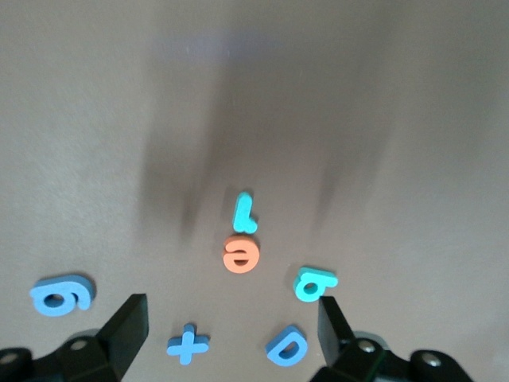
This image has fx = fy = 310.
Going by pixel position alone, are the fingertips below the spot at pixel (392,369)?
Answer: no
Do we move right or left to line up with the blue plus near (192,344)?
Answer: left
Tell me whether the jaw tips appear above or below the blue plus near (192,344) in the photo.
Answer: above
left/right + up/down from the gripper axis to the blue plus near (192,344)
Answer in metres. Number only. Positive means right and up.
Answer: -0.036, -0.059
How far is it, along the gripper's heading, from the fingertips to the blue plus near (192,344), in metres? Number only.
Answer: 0.055
